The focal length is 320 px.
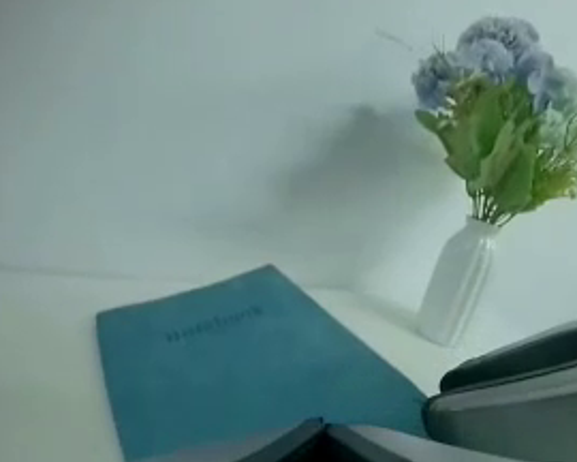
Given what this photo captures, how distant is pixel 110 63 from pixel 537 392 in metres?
0.34

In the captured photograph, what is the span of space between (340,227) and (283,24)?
205 millimetres

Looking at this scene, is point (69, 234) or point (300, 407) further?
point (69, 234)

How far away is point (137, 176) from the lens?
26.9cm

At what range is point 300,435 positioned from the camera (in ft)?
0.30

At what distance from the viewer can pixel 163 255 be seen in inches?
11.64

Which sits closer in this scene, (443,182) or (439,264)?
(439,264)

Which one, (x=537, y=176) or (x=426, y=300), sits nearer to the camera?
(x=537, y=176)

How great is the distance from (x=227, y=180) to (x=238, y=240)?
0.06 metres

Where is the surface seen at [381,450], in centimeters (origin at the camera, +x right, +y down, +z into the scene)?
(2.6, 6.3, 7.8)

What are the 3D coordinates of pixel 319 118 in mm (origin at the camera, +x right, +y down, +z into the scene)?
(28, -107, 299)

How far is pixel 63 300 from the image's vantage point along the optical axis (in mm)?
238

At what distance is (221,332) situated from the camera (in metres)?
0.22

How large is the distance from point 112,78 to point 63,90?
0.136 ft

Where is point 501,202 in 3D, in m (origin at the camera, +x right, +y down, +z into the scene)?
(0.179, -0.027, 0.239)

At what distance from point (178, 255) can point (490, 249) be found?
0.934ft

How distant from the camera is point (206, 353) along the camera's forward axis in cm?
19.9

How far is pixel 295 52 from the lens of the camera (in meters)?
0.27

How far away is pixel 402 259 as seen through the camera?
0.38 metres

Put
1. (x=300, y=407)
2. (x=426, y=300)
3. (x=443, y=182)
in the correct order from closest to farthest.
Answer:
(x=300, y=407) → (x=426, y=300) → (x=443, y=182)

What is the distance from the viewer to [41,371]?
16.6 cm

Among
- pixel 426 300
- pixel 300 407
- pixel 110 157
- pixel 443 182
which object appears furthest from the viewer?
pixel 443 182

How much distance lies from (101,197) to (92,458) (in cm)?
20.6
